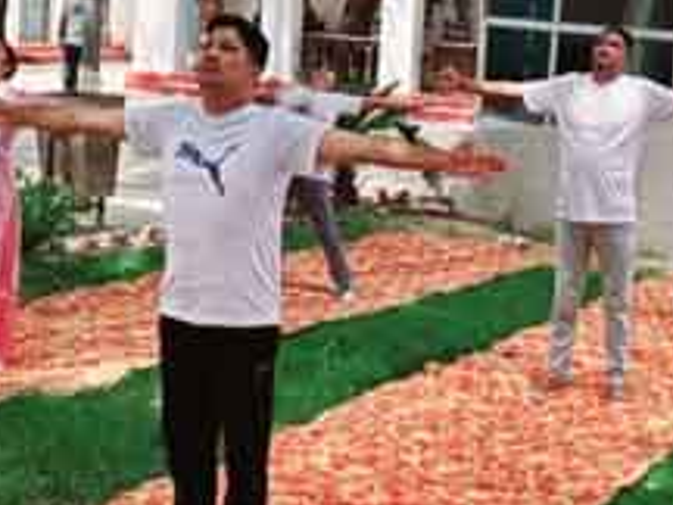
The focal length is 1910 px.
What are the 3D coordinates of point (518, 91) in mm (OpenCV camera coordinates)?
(965, -848, 10092)

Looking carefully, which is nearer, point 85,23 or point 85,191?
point 85,191

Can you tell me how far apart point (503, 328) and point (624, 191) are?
92.8 inches

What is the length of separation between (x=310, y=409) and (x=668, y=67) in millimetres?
7034

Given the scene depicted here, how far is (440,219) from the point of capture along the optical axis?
16612 mm

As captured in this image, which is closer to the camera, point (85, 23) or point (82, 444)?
point (82, 444)

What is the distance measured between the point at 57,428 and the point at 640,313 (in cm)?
536

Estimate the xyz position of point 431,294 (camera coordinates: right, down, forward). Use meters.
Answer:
(0.65, 0.29, 12.98)

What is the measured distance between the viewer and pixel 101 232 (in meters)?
14.7

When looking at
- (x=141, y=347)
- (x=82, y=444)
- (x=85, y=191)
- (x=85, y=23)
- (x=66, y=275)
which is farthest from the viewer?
(x=85, y=23)

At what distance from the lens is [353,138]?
5.83 meters

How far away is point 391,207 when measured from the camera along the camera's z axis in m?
17.0

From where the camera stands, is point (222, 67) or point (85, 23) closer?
point (222, 67)

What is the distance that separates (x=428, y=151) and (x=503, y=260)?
9.17 metres

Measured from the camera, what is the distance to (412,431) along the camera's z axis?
909 centimetres

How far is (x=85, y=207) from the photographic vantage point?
49.5ft

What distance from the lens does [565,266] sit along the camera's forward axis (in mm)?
9951

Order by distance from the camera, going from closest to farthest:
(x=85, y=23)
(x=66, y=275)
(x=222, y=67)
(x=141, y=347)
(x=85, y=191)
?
(x=222, y=67), (x=141, y=347), (x=66, y=275), (x=85, y=191), (x=85, y=23)

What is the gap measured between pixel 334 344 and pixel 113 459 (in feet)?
9.42

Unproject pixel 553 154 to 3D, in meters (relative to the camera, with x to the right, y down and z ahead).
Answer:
(1.87, -0.85, 16.49)

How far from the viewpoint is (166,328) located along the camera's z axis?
6184mm

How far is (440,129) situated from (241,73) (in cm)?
1653

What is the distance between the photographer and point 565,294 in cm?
997
